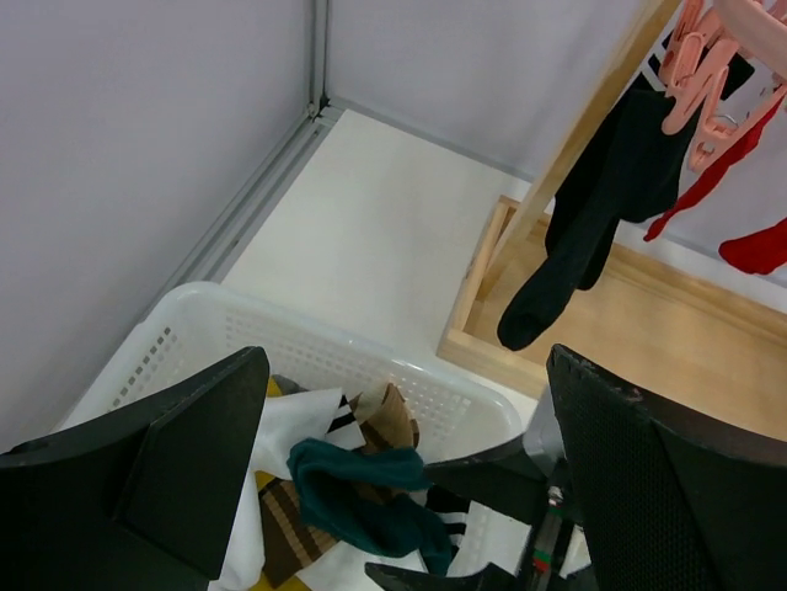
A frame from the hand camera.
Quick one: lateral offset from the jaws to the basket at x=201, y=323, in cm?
19.3 left
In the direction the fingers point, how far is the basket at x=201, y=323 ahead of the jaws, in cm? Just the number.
19.3
